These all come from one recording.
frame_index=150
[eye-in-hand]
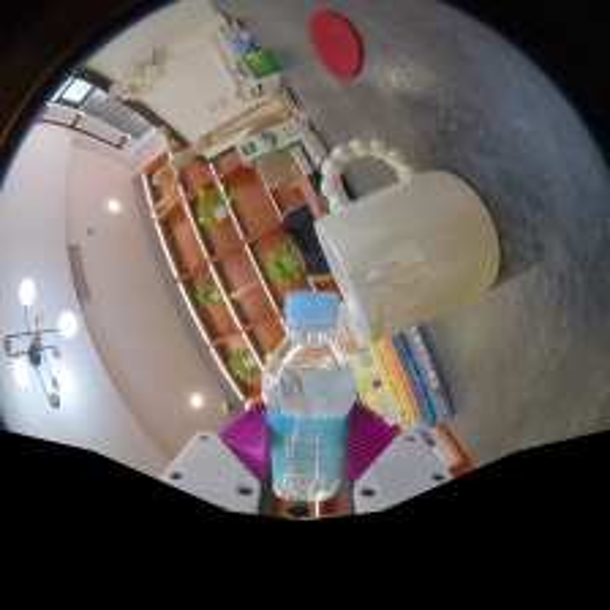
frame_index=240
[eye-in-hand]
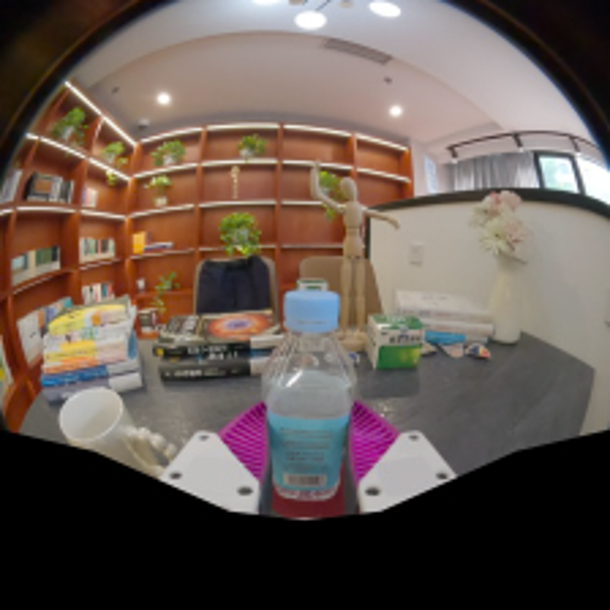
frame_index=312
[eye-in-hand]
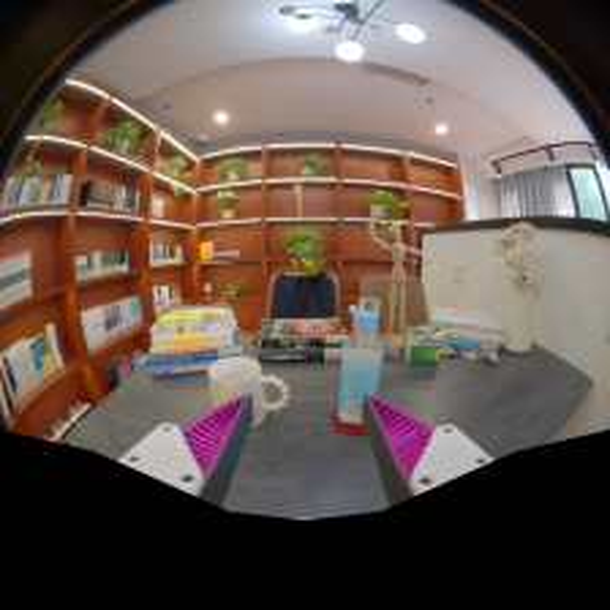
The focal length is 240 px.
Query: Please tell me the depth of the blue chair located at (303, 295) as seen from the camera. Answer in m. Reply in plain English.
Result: The camera sees the blue chair located at (303, 295) at a depth of 1.214 meters.
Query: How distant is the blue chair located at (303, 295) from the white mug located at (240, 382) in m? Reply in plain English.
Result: The estimated distance from the blue chair located at (303, 295) to the white mug located at (240, 382) is 0.929 meters.
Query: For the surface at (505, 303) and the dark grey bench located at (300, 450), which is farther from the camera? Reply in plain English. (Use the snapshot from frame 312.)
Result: Comparing how far the surface at (505, 303) and the dark grey bench located at (300, 450) are from the camera, the farther is the surface at (505, 303).
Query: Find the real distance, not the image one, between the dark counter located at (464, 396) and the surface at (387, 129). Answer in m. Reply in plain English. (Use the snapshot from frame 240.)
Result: The dark counter located at (464, 396) and the surface at (387, 129) sit about 3.004 meters from each other.
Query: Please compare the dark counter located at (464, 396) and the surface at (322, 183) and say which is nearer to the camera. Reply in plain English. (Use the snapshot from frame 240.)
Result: The nearer to the camera, of the dark counter located at (464, 396) and the surface at (322, 183), is the dark counter located at (464, 396).
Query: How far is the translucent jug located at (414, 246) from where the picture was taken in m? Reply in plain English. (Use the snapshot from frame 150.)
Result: The depth of the translucent jug located at (414, 246) is 0.096 meters.
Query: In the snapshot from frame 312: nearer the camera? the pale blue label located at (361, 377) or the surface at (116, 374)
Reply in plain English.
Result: Comparing the pale blue label located at (361, 377) with the surface at (116, 374), the nearer to the camera is the pale blue label located at (361, 377).
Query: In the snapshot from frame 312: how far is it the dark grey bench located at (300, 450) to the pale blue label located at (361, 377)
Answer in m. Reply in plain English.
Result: The dark grey bench located at (300, 450) and the pale blue label located at (361, 377) are 0.131 meters apart.
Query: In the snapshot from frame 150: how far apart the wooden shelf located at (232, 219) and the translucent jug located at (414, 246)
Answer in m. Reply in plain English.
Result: The distance separating the wooden shelf located at (232, 219) and the translucent jug located at (414, 246) is roughly 2.455 meters.
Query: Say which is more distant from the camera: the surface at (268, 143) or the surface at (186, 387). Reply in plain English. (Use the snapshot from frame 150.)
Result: Of the surface at (268, 143) and the surface at (186, 387), the more remote from the camera is the surface at (186, 387).
